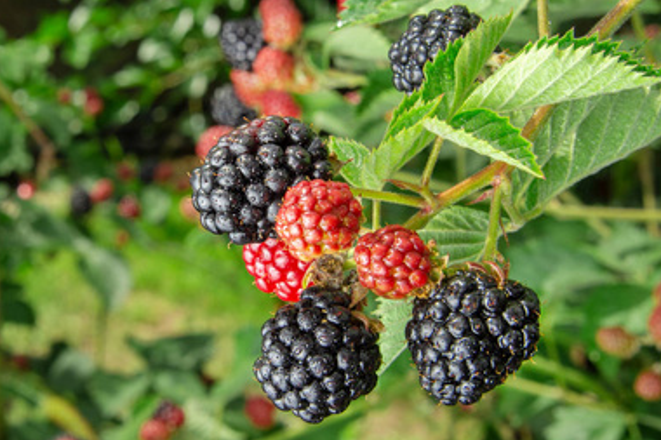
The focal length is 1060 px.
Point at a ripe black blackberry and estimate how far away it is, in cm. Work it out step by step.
Pixel: (254, 176)
Edges: (202, 225), (308, 127)
Size in the image = √((308 − 202)² + (225 − 127)²) = 144 px
Actual size ≈ 2.5 cm
Distance from the camera = focal length × actual size / size in the image = 1060 × 2.5 / 144 = 18.4 cm
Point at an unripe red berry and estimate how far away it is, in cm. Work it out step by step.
Pixel: (319, 218)
Edges: (279, 237), (357, 200)
Size in the image = √((357 − 279)² + (237 − 200)²) = 86 px
Actual size ≈ 1.5 cm
Distance from the camera = focal length × actual size / size in the image = 1060 × 1.5 / 86 = 18.5 cm
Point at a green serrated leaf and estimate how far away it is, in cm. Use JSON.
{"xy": [562, 75], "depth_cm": 16.2}
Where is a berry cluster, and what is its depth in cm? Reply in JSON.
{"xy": [261, 61], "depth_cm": 28.9}
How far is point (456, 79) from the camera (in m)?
0.167
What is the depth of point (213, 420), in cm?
35.4
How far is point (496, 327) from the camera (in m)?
0.175
